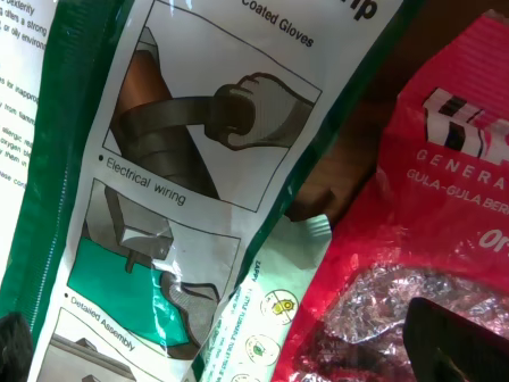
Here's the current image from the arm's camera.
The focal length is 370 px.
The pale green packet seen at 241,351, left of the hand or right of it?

Right!

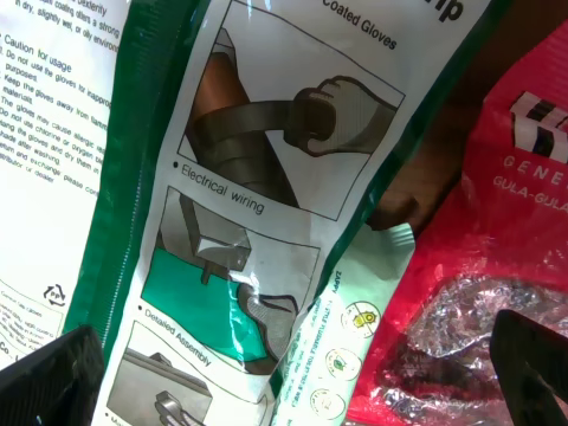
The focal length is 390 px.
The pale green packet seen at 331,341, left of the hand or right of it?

Right!

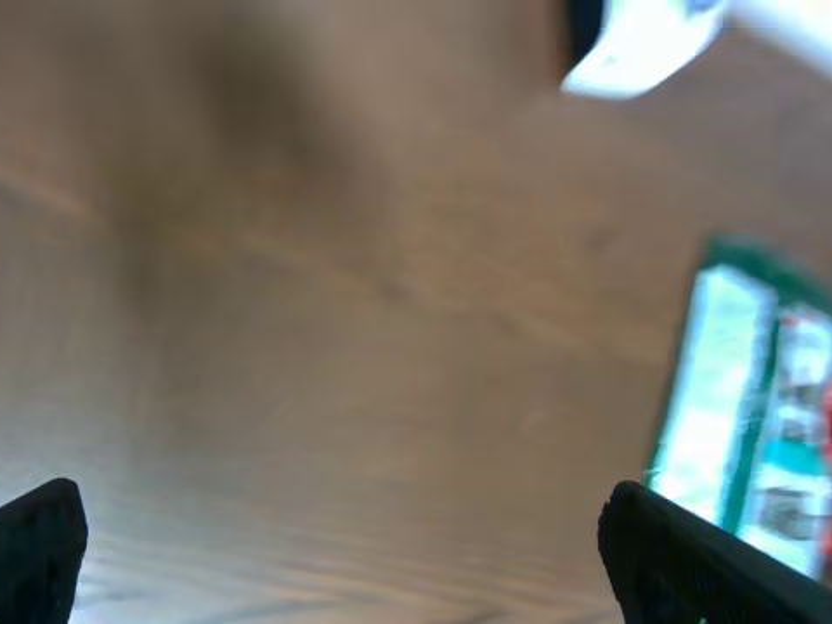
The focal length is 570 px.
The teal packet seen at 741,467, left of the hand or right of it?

Right!

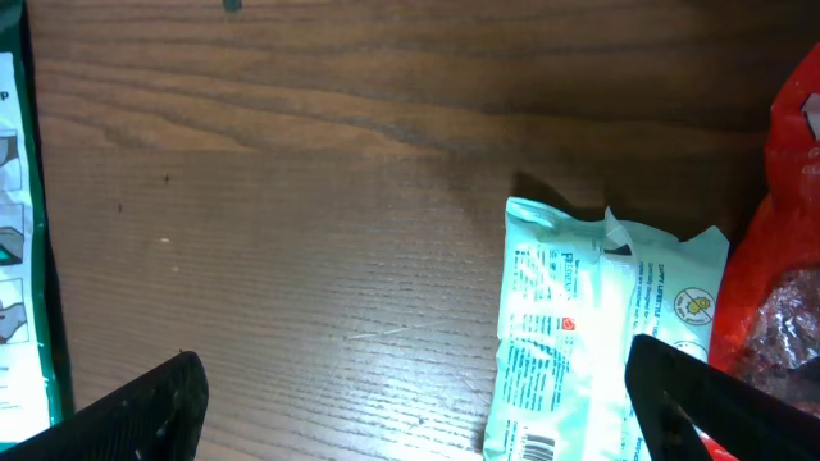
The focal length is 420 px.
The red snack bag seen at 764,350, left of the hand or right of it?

Right!

